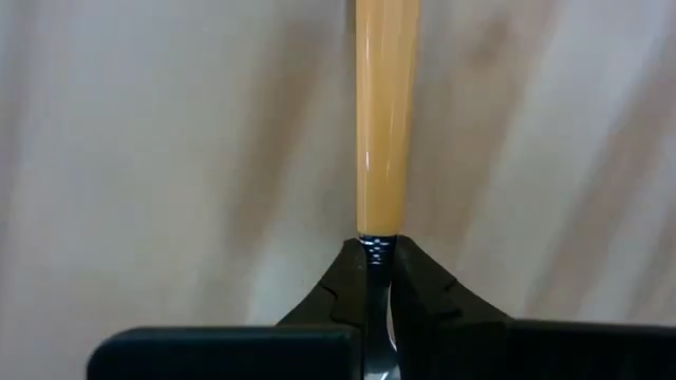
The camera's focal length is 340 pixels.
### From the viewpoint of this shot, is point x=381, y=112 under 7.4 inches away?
yes

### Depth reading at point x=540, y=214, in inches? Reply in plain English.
The camera is 5.2 inches from point x=540, y=214.

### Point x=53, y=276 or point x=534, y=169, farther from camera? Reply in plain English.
The more distant is point x=534, y=169.

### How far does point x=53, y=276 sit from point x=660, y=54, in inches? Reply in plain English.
Looks like 8.5 inches.

